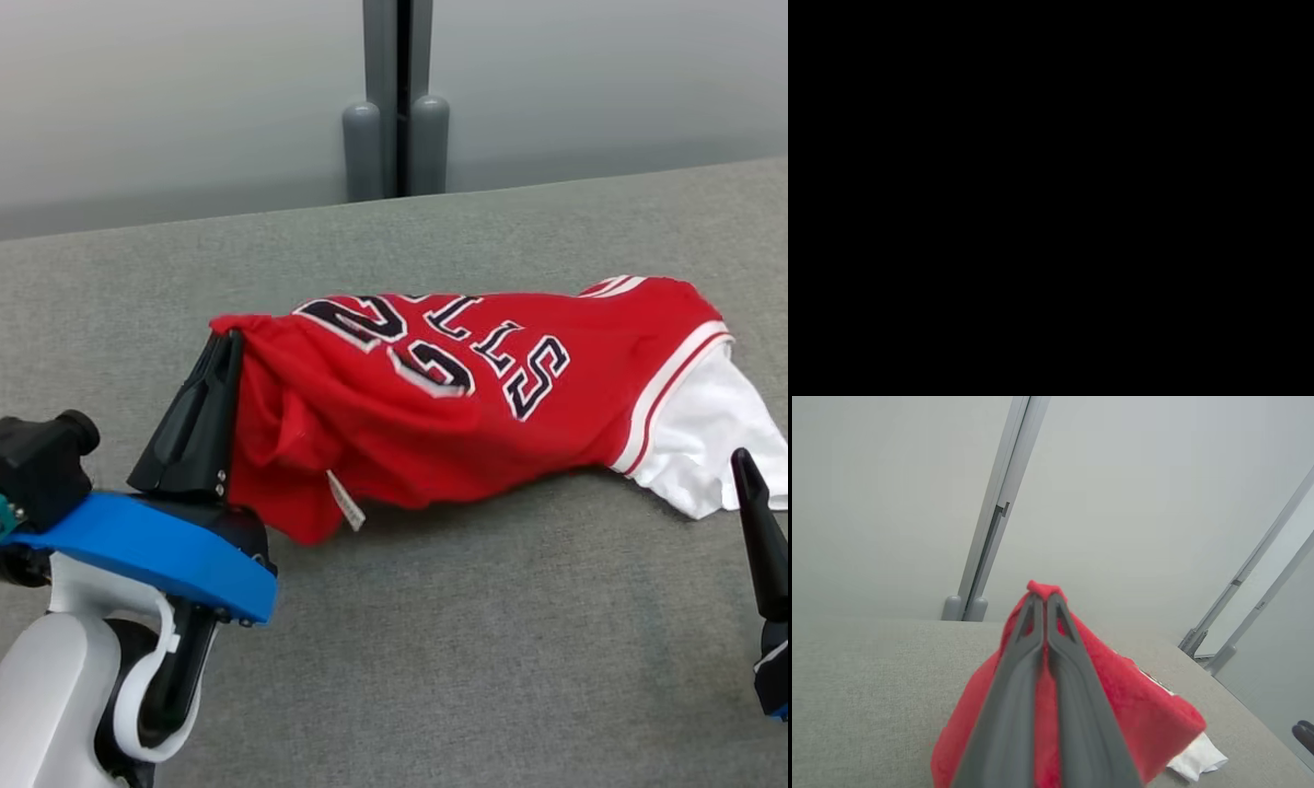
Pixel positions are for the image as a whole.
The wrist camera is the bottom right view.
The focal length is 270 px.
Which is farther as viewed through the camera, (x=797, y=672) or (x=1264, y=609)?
(x=1264, y=609)

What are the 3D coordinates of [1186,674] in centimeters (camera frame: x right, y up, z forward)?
(26.0, -16.2, 52.0)

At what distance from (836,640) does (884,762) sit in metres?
0.164

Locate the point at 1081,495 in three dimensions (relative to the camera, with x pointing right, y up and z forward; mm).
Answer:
(71, 242, 661)

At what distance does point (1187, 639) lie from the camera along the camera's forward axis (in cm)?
121.9

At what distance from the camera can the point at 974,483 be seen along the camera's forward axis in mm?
546

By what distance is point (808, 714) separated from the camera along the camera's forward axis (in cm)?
21.5

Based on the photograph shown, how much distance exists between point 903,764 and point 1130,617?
34.89 inches

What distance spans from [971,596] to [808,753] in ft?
1.712

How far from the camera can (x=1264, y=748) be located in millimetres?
419

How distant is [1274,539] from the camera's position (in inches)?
41.35

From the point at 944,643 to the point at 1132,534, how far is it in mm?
629

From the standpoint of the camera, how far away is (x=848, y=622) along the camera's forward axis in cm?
32.8

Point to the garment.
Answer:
(1117,701)

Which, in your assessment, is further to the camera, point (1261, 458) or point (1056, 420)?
point (1261, 458)

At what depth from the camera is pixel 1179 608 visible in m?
1.079

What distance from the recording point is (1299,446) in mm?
856

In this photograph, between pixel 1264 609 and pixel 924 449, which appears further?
pixel 1264 609
